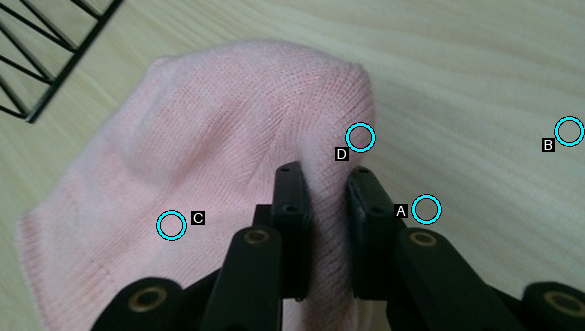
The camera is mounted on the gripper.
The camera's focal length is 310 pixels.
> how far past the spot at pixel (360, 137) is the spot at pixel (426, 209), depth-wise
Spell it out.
five centimetres
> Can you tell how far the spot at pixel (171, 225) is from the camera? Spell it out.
sixteen centimetres
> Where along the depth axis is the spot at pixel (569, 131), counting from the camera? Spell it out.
thirteen centimetres
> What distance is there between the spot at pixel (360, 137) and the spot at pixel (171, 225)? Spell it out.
twelve centimetres
